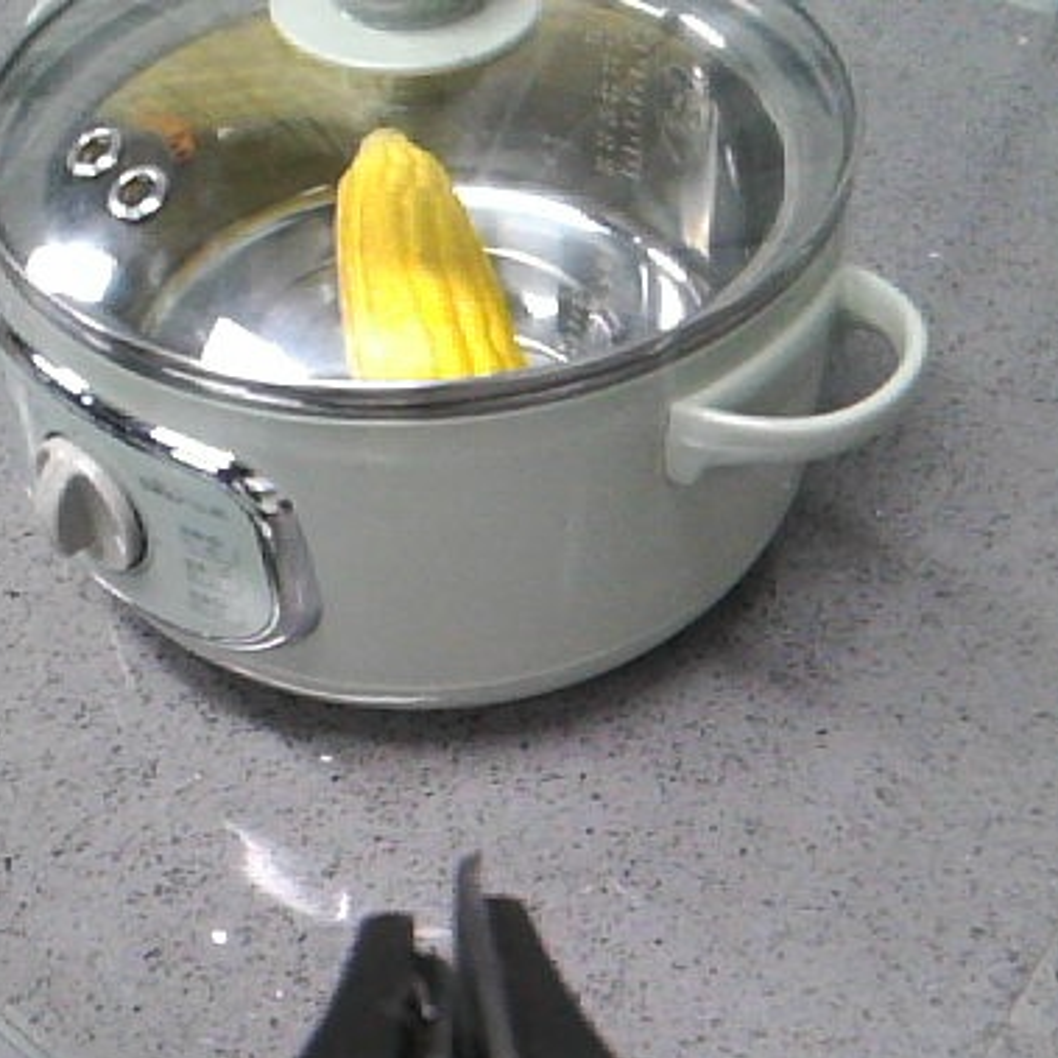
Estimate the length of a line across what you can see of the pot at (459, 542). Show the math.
Actual size: about 23.2 cm
Edges: (1, 353), (922, 353)
Apparent size = 922 - 1 = 921 px
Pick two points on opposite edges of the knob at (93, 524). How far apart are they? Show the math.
Actual size: about 4.1 cm
Edges: (37, 452), (126, 567)
Apparent size = sqrt((126 - 37)^2 + (567 - 452)^2) = 145 px
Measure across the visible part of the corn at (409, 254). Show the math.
Actual size: about 4.4 cm
Edges: (339, 262), (481, 247)
Apparent size = sqrt((481 - 339)^2 + (262 - 247)^2) = 143 px
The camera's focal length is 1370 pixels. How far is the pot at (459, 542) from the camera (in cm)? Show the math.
Distance from the camera = focal length * actual size / apparent size = 1370 * 23.2 / 921 = 34.5 cm
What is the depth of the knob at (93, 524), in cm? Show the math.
Distance from the camera = focal length * actual size / apparent size = 1370 * 4.1 / 145 = 38.7 cm
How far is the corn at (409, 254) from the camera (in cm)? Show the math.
Distance from the camera = focal length * actual size / apparent size = 1370 * 4.4 / 143 = 42.2 cm
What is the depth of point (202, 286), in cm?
44.0
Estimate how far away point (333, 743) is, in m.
0.416
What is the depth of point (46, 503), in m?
0.369
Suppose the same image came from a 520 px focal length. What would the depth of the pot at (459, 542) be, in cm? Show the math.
Distance from the camera = focal length * actual size / apparent size = 520 * 23.2 / 921 = 13.1 cm
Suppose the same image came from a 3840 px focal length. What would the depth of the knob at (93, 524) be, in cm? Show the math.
Distance from the camera = focal length * actual size / apparent size = 3840 * 4.1 / 145 = 108.6 cm
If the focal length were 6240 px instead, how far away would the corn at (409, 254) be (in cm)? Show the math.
Distance from the camera = focal length * actual size / apparent size = 6240 * 4.4 / 143 = 192.0 cm
